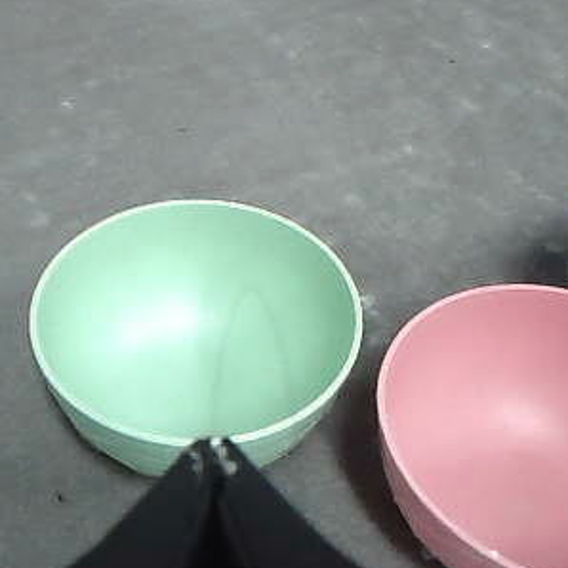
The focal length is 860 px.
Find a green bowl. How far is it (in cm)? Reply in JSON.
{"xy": [191, 319], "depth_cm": 46.6}
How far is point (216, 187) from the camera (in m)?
0.571
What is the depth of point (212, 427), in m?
0.434
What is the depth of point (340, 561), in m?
0.092
